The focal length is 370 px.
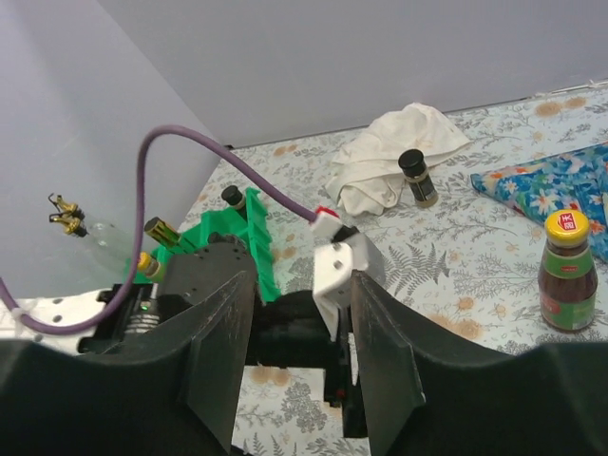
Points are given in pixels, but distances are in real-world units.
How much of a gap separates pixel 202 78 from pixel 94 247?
20.09 inches

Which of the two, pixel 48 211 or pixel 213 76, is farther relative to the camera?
pixel 213 76

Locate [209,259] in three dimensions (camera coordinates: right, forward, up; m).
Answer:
(-0.067, 0.265, -0.020)

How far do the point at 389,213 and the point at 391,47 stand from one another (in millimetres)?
333

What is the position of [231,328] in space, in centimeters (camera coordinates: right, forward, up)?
(-2.0, 10.4, -2.7)

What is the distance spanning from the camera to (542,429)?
0.036 meters

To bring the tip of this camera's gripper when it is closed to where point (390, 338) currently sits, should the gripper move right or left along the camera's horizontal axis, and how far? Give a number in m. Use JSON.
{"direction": "right", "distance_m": 0.020}

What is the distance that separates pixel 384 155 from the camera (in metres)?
0.702

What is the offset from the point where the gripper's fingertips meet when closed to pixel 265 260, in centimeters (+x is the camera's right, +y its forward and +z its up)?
(-7.3, 56.8, -3.5)

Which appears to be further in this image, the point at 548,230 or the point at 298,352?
the point at 548,230

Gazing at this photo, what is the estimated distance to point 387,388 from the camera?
0.086 m

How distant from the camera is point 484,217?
58.6cm

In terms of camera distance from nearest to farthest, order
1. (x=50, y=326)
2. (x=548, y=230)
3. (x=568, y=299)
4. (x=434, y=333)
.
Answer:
(x=434, y=333) → (x=50, y=326) → (x=548, y=230) → (x=568, y=299)

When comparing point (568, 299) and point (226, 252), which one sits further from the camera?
point (568, 299)

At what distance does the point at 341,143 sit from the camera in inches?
35.05

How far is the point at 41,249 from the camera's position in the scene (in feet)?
2.617

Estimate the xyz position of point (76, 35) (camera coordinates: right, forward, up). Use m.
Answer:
(-0.524, 0.848, 0.452)

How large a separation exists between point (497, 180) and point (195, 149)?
844mm

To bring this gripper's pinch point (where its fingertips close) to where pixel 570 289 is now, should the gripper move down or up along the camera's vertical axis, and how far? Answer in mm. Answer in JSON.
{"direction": "down", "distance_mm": 38}

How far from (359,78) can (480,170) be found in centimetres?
34.1

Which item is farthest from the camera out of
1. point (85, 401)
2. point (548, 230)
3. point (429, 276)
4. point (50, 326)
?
point (429, 276)

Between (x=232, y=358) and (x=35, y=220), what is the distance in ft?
2.892

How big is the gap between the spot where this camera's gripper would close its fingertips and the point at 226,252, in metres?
0.132

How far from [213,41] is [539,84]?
27.52 inches

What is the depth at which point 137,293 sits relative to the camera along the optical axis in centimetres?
32.3

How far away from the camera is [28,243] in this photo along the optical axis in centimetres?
78.0

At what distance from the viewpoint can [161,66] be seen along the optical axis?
100.1 centimetres
